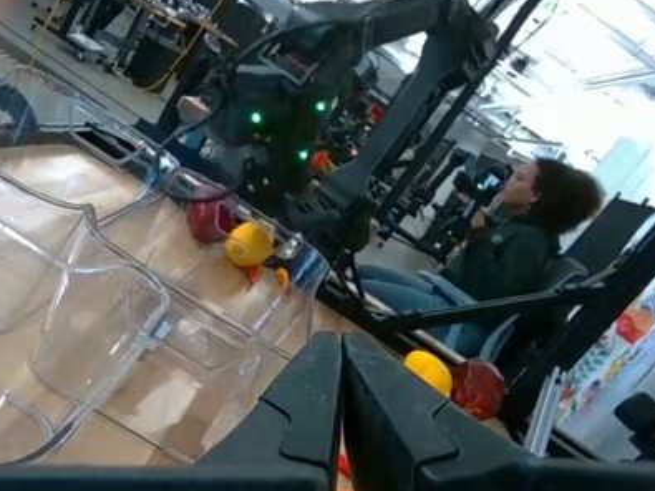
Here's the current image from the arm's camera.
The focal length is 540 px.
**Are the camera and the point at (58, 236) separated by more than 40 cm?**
yes

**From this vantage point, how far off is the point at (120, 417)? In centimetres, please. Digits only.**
32.8

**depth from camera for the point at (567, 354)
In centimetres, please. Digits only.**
76.4

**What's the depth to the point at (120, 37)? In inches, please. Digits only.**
204.2

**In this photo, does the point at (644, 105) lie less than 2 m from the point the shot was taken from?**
no

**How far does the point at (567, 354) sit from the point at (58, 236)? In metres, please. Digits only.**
0.668

